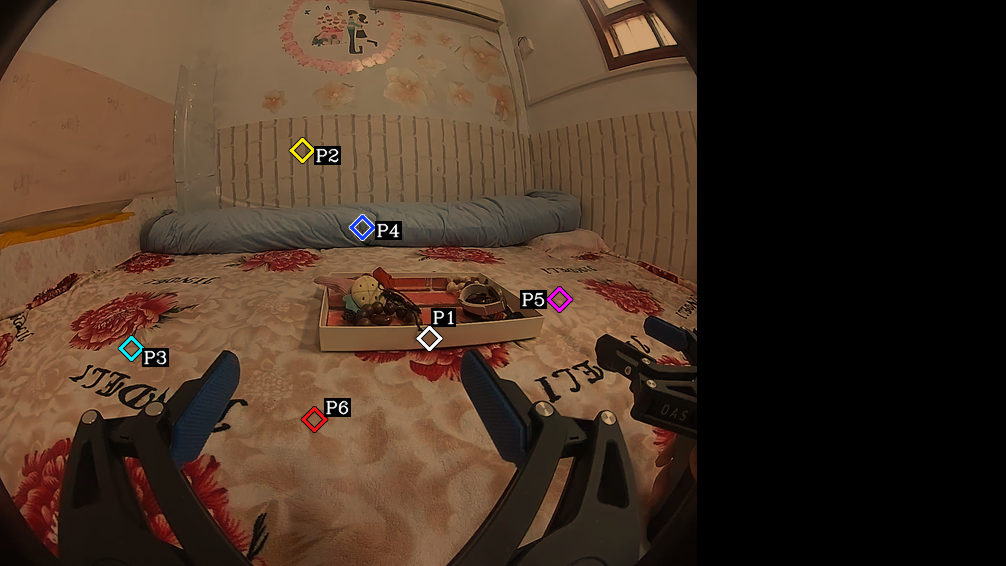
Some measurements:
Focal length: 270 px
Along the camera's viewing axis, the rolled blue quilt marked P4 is 95 cm out.
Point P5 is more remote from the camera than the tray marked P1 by 12 cm.
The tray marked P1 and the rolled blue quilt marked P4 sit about 68 cm from each other.
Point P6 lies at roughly 22 cm from the camera.
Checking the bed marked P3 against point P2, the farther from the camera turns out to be point P2.
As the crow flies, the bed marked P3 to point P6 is 31 cm.
